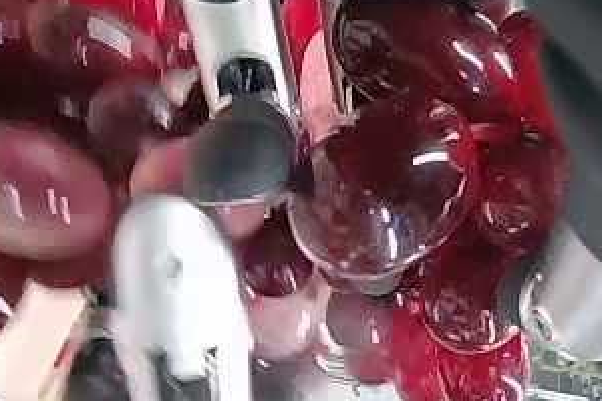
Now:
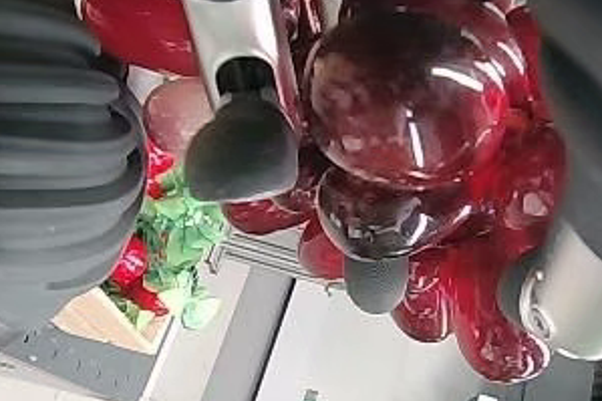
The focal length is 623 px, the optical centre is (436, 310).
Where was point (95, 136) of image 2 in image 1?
hidden
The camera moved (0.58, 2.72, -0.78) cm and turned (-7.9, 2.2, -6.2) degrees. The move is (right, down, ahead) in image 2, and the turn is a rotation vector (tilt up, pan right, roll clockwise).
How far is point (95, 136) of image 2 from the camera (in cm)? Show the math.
Match in image 1: hidden, so can't triangulate
Depth by eye: about 14.9 cm
